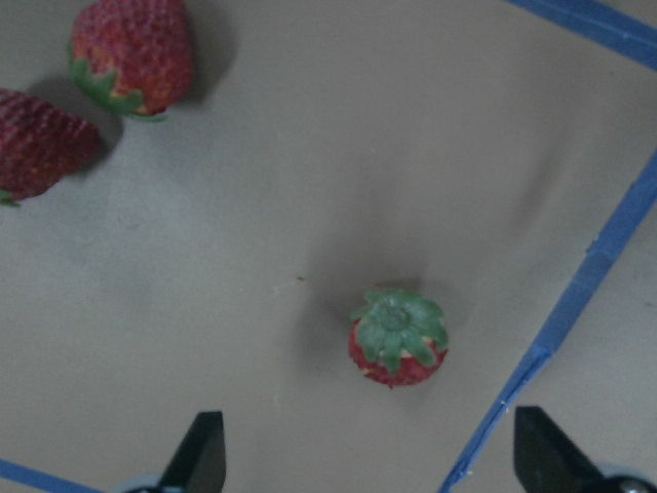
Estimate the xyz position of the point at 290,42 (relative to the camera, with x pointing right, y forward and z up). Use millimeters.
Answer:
(-12, 141, 61)

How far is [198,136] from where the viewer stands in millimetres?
150

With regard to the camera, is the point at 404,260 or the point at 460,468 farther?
the point at 460,468

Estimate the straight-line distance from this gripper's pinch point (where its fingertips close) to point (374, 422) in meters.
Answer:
0.029

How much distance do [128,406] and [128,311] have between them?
42 mm

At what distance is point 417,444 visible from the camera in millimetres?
190

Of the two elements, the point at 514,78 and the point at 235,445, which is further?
the point at 235,445

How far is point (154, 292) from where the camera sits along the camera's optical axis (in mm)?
169

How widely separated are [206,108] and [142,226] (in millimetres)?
46

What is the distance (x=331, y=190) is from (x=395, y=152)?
24 millimetres

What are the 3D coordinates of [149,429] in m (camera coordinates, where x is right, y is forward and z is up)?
(-0.072, 0.190, -0.072)

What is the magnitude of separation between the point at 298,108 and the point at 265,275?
0.058m

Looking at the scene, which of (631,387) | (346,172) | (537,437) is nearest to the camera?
(537,437)

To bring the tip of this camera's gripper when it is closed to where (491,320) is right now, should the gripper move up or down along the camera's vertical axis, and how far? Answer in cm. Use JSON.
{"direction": "up", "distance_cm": 3.2}

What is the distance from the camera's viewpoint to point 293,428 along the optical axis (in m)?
0.188

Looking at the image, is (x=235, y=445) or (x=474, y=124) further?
(x=235, y=445)

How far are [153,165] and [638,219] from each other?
0.523ft

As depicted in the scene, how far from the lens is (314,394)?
183mm

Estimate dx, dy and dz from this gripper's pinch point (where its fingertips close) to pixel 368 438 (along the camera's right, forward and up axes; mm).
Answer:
(3, 29, -18)

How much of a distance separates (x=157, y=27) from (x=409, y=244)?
98 mm

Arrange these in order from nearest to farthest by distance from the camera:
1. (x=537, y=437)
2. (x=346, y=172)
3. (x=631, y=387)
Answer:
(x=537, y=437), (x=346, y=172), (x=631, y=387)

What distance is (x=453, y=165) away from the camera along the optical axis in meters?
0.152

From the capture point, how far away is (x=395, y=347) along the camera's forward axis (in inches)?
5.68

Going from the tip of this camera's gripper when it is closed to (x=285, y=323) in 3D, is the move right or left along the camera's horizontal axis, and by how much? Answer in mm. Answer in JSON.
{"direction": "left", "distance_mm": 28}

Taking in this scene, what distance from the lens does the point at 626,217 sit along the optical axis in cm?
15.6

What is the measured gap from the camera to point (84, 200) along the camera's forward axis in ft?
0.520

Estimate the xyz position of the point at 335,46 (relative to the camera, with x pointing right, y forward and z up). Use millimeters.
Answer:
(2, 141, 60)
